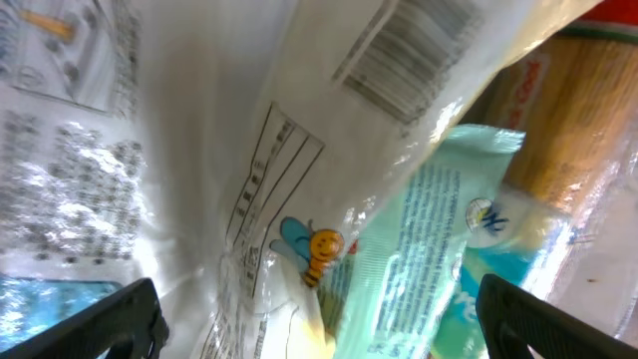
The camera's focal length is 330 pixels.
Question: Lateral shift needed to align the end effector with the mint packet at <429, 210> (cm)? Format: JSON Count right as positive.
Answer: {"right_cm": 3}

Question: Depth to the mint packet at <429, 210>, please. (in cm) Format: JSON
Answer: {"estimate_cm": 10}

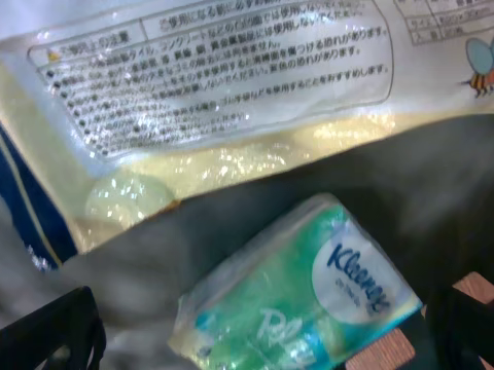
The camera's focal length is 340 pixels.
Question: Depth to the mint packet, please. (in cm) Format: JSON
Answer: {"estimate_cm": 10}

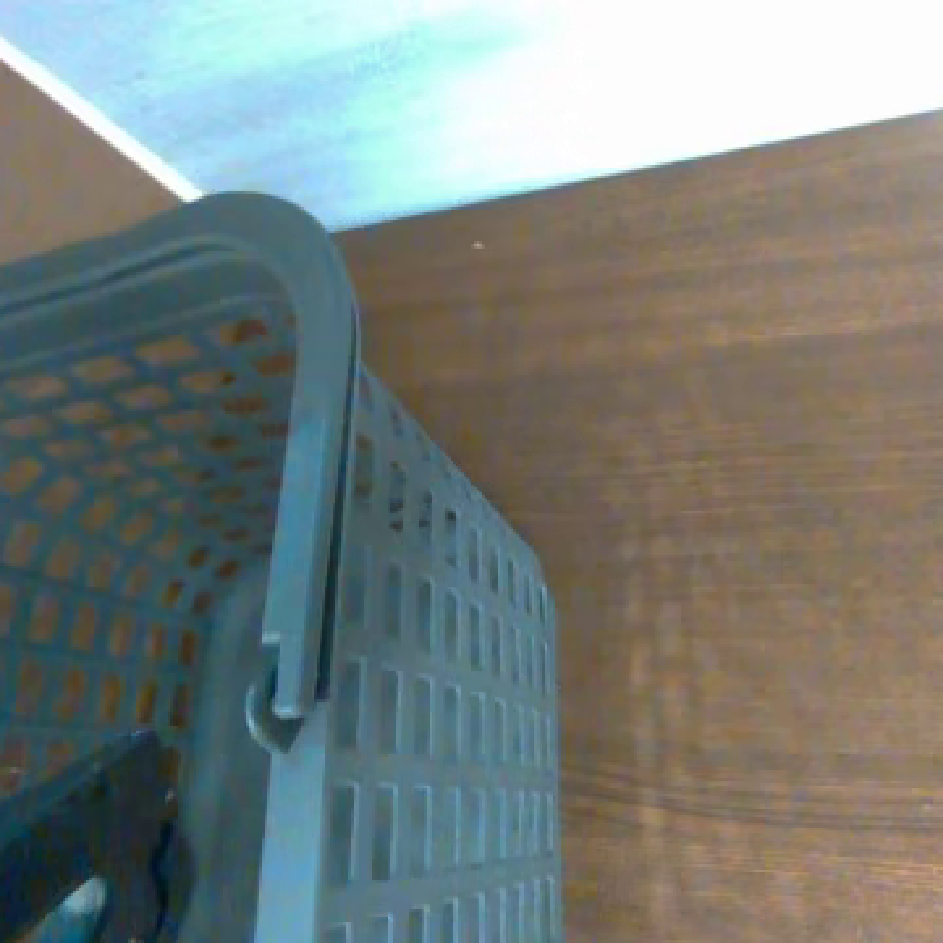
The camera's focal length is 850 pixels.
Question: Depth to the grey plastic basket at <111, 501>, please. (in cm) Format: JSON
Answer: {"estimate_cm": 43}

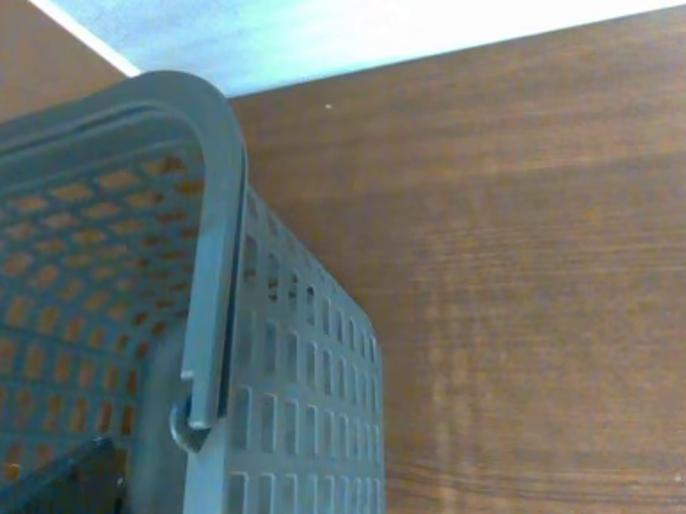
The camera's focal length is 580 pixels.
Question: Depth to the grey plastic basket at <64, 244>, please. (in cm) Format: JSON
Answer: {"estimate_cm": 40}

